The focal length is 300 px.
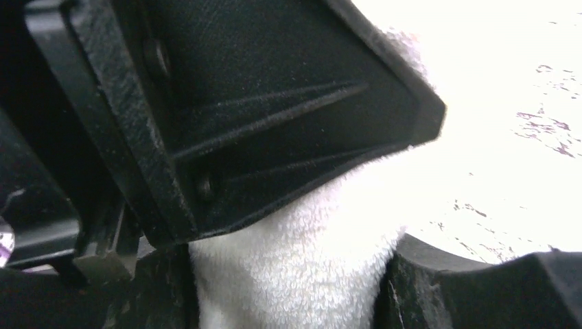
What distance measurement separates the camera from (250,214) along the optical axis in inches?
2.66

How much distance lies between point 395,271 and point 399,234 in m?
0.020

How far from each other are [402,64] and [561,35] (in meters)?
0.263

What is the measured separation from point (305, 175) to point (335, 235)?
2.0 centimetres

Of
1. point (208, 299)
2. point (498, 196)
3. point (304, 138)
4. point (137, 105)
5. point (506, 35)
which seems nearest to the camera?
point (137, 105)

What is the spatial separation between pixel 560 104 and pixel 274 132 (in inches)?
10.26

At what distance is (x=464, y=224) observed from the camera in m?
0.232

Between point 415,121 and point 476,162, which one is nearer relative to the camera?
point 415,121

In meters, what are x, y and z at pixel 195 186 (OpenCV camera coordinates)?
(-0.021, 0.004, 0.064)

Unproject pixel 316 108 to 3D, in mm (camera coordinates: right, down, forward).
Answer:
(5, -13, 65)

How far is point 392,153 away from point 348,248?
2.8cm

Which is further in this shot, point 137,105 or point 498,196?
point 498,196

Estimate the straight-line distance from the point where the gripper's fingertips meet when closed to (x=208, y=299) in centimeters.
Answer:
6.4

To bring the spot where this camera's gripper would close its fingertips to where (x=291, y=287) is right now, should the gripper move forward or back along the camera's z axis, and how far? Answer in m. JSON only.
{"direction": "back", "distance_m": 0.068}

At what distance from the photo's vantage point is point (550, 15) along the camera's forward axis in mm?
236

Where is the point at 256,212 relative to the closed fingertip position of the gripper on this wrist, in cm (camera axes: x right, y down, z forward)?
(-0.2, -0.8, -8.1)

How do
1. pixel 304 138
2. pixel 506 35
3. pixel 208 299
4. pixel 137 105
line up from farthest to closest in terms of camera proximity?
pixel 506 35 > pixel 208 299 > pixel 304 138 > pixel 137 105

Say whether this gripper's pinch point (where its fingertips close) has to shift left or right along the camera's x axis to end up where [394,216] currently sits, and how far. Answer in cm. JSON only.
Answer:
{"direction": "right", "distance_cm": 3.5}

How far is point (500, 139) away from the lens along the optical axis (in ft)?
0.767

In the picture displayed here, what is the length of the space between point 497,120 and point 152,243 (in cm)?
26.7

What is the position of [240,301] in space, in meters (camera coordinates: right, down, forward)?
(-0.015, 0.040, 0.086)

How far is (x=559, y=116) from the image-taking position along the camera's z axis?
0.220 meters

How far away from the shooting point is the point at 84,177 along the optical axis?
0.053 meters

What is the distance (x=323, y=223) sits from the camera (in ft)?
0.256

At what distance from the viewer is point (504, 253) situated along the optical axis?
217 millimetres

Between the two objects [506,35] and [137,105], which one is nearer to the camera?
[137,105]

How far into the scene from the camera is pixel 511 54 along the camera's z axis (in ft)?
0.796
